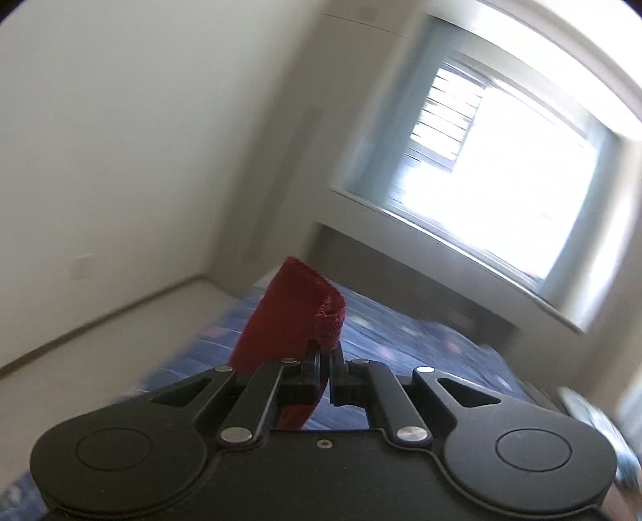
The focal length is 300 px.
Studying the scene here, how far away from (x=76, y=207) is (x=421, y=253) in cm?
155.9

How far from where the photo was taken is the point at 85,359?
85.3 cm

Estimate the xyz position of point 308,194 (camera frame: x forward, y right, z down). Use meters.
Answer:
(1.577, -0.089, -0.446)

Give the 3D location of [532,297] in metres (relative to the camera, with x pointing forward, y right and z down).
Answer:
(1.432, 1.194, 0.119)

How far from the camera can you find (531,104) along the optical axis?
1.531 meters

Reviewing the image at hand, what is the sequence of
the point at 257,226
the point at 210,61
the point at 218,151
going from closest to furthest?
the point at 210,61 < the point at 218,151 < the point at 257,226

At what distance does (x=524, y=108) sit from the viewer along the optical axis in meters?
1.579

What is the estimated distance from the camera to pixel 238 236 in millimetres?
1725

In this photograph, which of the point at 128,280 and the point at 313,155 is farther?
the point at 313,155

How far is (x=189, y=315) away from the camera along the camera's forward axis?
4.777 ft

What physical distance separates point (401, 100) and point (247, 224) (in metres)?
1.304

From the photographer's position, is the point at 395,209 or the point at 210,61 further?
the point at 395,209

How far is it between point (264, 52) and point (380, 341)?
1.423 meters

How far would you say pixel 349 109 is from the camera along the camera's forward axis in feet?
4.661

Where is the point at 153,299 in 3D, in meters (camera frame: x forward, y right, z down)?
(1.398, -0.907, 0.119)

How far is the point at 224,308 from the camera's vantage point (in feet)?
5.494

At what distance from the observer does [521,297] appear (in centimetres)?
145.0

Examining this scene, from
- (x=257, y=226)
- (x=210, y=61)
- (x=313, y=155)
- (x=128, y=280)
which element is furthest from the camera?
(x=257, y=226)

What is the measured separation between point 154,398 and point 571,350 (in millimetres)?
2171

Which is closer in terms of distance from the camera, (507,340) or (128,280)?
(128,280)

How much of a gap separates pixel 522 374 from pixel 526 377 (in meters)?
0.046

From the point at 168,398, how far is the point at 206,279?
1913 millimetres

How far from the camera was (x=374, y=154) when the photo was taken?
6.059ft
